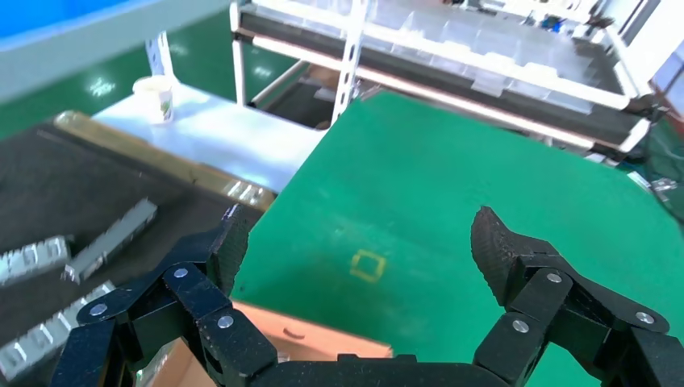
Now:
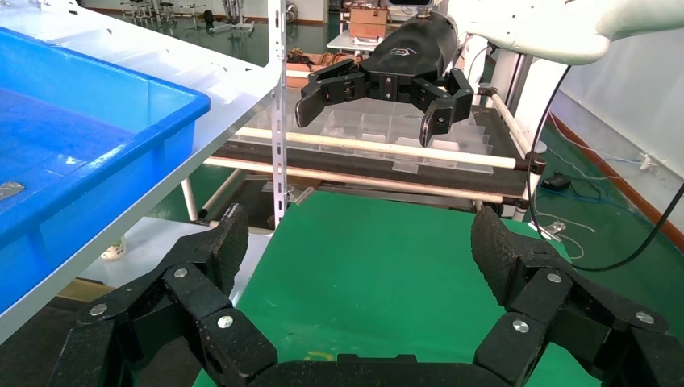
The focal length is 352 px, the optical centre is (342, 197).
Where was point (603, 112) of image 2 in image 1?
out of view
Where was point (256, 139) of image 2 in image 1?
[323, 27]
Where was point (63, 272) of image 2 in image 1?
[97, 35]
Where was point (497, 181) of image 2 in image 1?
[593, 123]
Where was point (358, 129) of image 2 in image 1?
[440, 35]
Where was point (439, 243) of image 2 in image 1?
[518, 172]
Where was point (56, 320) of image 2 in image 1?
[99, 167]
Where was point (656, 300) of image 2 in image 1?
out of view
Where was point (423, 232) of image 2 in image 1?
[501, 158]
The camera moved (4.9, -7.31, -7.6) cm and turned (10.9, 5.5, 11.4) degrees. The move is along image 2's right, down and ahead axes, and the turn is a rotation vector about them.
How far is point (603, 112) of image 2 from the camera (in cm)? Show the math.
Match in image 1: out of view, so can't triangulate
Depth by eye ≈ 291.2 cm
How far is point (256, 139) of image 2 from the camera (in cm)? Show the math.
Match in image 1: (323, 27)
Lens distortion: small
With the camera's turn undone = (323, 27) rotated by (-10.9, -5.5, -11.4) degrees = (266, 111)
Shift in y = 111 - 139 = -28 px
Pixels from centre = 111 - 197 = -86 px
Depth = (focal length * move down - pixels from centre * move ahead) / shift = (352 * (-7.31) - (-86) * (-7.6)) / (-28) = (-2573.12 - 653.6) / (-28) = -3226.72 / (-28) = 115.2 cm
